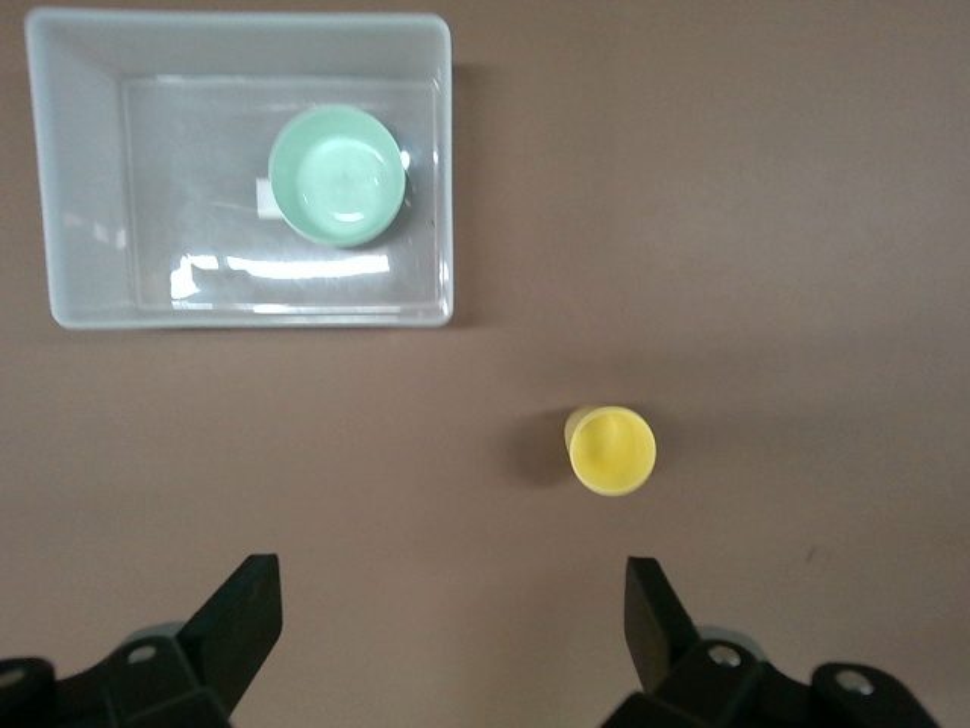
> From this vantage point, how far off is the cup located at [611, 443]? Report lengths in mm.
562 mm
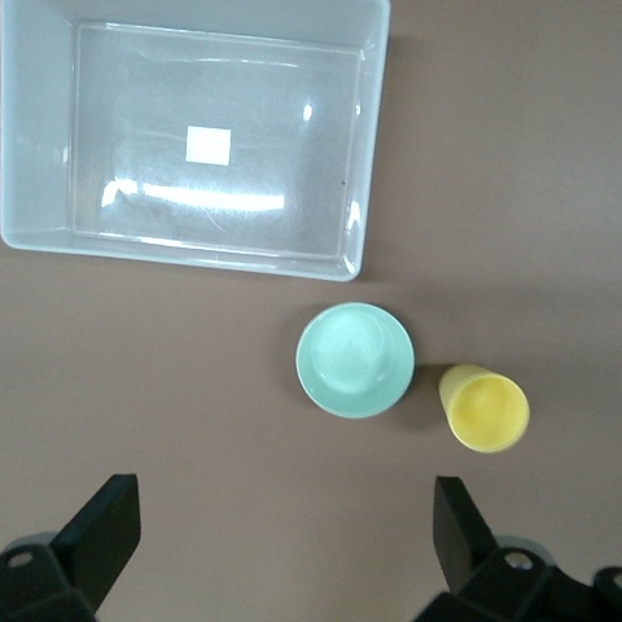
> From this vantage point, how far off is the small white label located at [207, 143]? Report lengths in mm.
521 mm
